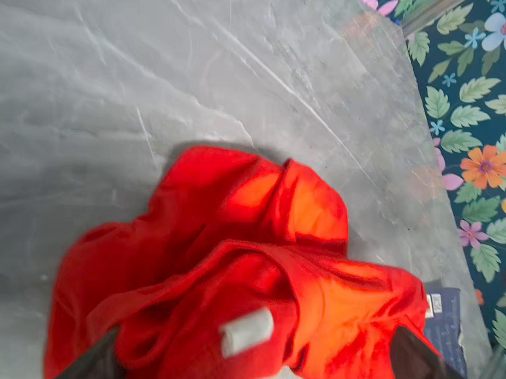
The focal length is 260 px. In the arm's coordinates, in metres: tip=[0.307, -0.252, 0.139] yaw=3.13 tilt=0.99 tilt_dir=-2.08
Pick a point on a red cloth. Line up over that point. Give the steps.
Red cloth: at (235, 243)
Spot straight below the gripper: (154, 322)
Gap right in the image ≈ 0.014 m
Gap up in the image ≈ 0.040 m
Image right, in the arm's axes = (cos(yaw), sin(yaw)) = (cos(3.13), sin(3.13)) = (-1.000, 0.012)
Image up, in the arm's axes = (-sin(yaw), cos(yaw)) = (-0.012, -1.000)
Move = gap right × image right + gap up × image up = 0.014 × (-1.000, 0.012) + 0.040 × (-0.012, -1.000) = (-0.014, -0.040) m
Target = tip + move = (0.307, -0.252) + (-0.014, -0.040) = (0.293, -0.292) m
Length of the move = √((-0.014)² + (-0.040)²) = 0.042 m
Lined up before moving (within 0.02 m)? 0.042 ≥ 0.02, so no
